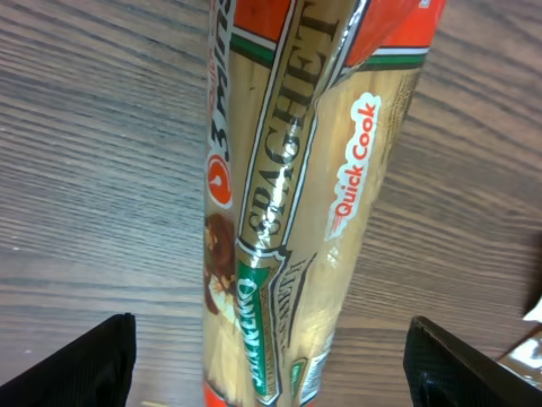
the camera and point 498,261 more than 50 cm apart? Yes or no? Answer: No.
Depth of point 134,19 from the viewer? Answer: 12.8 cm.
Tell me the distance between point 498,261 and point 449,153. Answer: 8.1 cm.
In three-dimensional space, how far apart are point 419,286 and point 121,157? Answer: 17.2 cm.
What's the straight distance from point 142,346 over to point 134,19? Answer: 18.3 cm.
